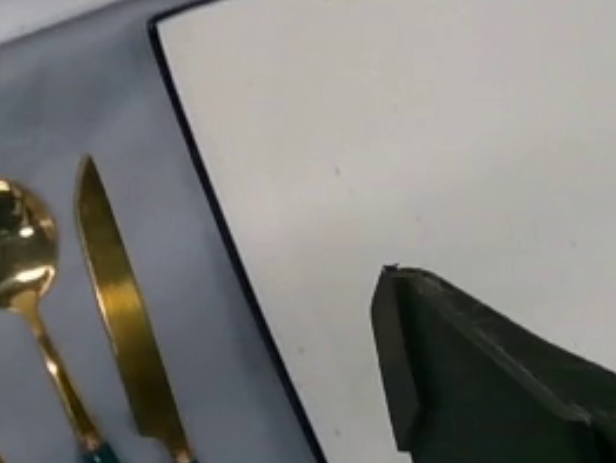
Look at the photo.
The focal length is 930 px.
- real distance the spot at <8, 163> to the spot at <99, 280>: 54 mm
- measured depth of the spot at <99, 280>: 331 mm
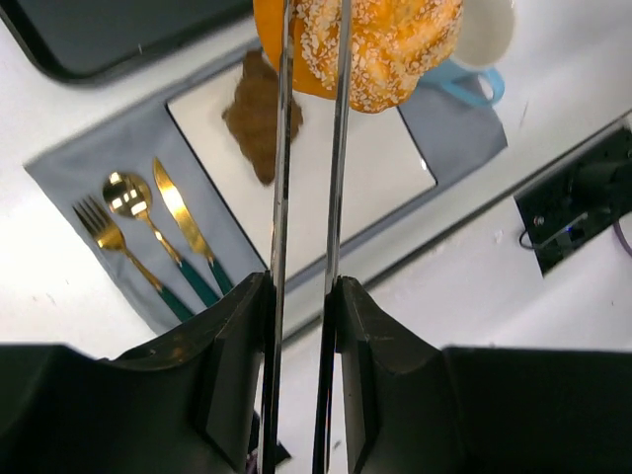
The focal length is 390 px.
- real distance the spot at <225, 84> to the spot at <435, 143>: 243 mm
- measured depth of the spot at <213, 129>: 379 mm
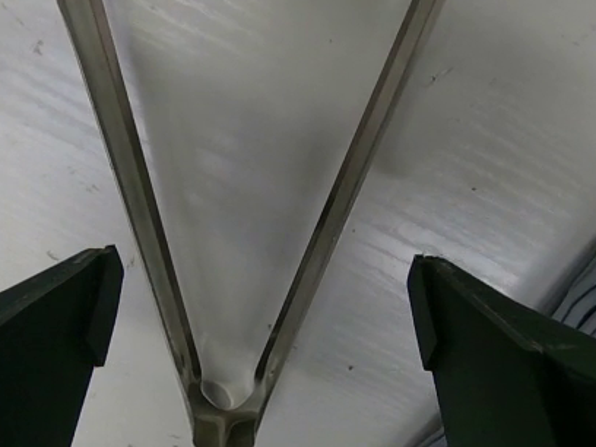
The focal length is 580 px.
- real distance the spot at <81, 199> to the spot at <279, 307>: 73 mm
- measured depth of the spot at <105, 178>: 173 mm
